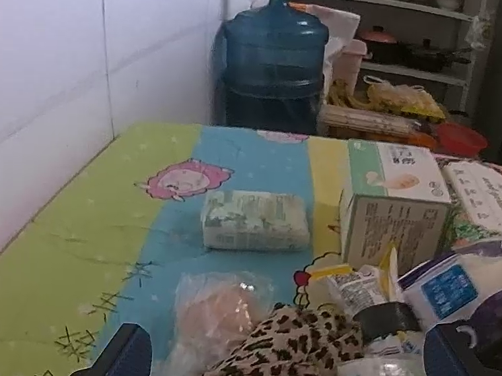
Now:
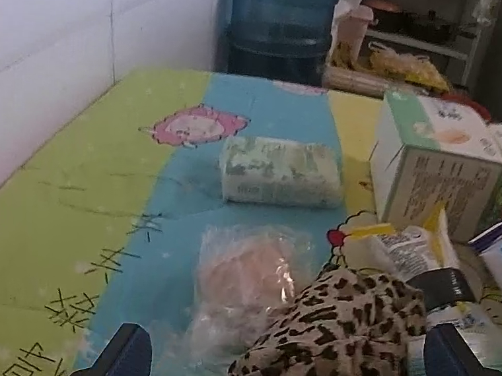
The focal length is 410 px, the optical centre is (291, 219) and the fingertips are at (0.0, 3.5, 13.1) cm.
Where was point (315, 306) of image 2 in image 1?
[258, 337]
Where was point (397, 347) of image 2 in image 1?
[327, 370]
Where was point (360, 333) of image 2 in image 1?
[295, 358]
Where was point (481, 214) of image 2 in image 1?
[435, 250]
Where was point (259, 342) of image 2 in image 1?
[215, 366]
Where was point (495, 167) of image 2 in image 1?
[441, 207]
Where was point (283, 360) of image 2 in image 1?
out of view
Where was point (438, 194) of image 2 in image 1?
[390, 235]
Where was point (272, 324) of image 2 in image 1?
[228, 352]
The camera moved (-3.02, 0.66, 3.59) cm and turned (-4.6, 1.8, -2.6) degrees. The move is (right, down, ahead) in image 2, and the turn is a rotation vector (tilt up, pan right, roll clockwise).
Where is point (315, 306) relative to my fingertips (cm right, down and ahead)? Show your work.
Match in image 1: (258, 337)
Lens distortion: small
Corrected for the turn = (258, 337) rotated by (4.6, -1.8, 2.6) degrees = (241, 301)
Parallax in x = 241 - 315 = -74 px
Pixels from centre = 241 - 291 = -50 px
Depth = (focal length · move right - pixels from centre · move ahead) / parallax = (410 · (-3.02) - (-50) · 3.59) / (-74) = (-1238.2 - (-179.5)) / (-74) = -1058.7 / (-74) = 14.3 cm
Right of the camera = (x - centre x) · depth / focal length = (315 - 291) · 14.3 / 410 = 0.8 cm
Down from the camera = (y - centre y) · depth / focal length = (306 - 219) · 14.3 / 410 = 3.0 cm
From the fingertips = (right, down, depth) - fingertips = (0.8, 3.0, 14.3) - (0.0, 3.5, 13.1) = (0.8, -0.5, 1.2) cm
Between the fingers? maybe
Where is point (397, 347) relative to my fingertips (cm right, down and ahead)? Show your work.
Match in image 1: (327, 370)
Lens distortion: small
Corrected for the turn = (327, 370) rotated by (4.6, -1.8, 2.6) degrees = (307, 335)
Parallax in x = 307 - 397 = -90 px
Pixels from centre = 307 - 291 = 16 px
Depth = (focal length · move right - pixels from centre · move ahead) / parallax = (410 · (-3.02) - 16 · 3.59) / (-90) = (-1238.2 - 57.44) / (-90) = -1295.64 / (-90) = 14.4 cm
Right of the camera ≈ 4.0 cm
Down from the camera ≈ 4.8 cm
From the fingertips = (right, down, depth) - fingertips = (4.0, 4.8, 14.4) - (0.0, 3.5, 13.1) = (4.0, 1.3, 1.3) cm
Between the fingers? maybe
